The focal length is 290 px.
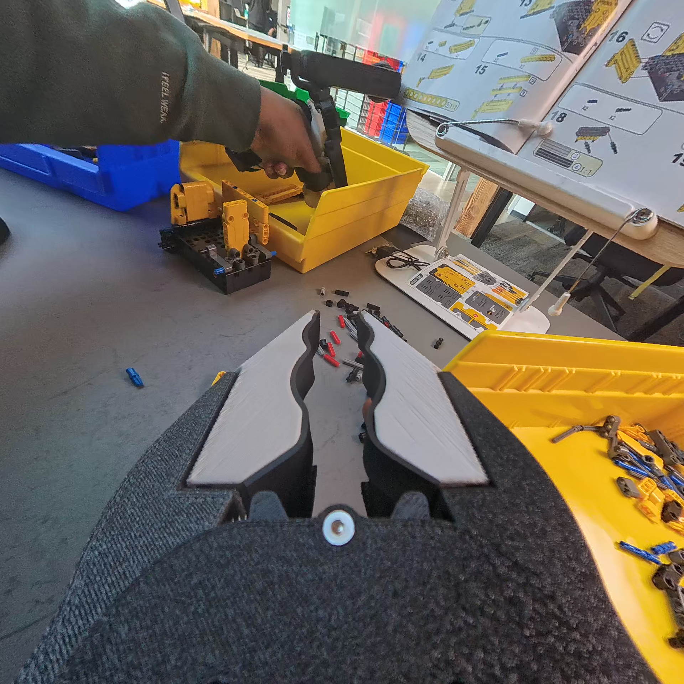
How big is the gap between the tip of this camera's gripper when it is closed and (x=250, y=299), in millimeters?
175

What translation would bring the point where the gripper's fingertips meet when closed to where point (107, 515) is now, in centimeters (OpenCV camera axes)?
(-4.7, 4.9, -9.5)

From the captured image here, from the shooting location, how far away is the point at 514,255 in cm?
247.7

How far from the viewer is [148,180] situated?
1.182ft

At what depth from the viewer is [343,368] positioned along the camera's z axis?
0.26 metres

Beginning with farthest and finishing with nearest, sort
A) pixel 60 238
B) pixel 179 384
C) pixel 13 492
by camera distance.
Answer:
pixel 60 238, pixel 179 384, pixel 13 492

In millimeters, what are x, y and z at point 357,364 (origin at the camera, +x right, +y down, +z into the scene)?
(14, 21, 265)

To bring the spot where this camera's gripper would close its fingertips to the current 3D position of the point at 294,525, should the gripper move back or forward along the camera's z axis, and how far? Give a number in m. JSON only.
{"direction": "back", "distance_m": 0.101}

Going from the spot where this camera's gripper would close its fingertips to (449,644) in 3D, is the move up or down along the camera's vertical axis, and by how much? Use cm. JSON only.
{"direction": "down", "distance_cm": 5.6}

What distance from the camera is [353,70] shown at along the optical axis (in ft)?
0.99

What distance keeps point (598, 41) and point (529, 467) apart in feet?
1.18

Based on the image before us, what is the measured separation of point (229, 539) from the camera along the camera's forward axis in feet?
0.16

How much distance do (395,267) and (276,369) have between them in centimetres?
33.9

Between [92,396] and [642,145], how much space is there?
0.44 metres

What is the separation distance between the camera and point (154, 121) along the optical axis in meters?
0.25

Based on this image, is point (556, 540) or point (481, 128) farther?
point (481, 128)

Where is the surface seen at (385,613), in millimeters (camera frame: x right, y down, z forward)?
(6, 40, 42)

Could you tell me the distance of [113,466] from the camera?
170 millimetres

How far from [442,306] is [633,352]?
18.6 cm

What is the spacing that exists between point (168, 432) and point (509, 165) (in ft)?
1.07

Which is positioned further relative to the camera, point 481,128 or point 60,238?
point 60,238

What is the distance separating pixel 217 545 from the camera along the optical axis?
4.9 cm

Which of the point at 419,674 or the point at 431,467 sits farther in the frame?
the point at 431,467

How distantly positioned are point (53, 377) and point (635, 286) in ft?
8.16

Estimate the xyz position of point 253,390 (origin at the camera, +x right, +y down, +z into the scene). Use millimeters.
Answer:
(-27, 15, 87)

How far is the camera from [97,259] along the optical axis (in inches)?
11.20

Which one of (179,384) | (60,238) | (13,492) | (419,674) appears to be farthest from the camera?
(60,238)
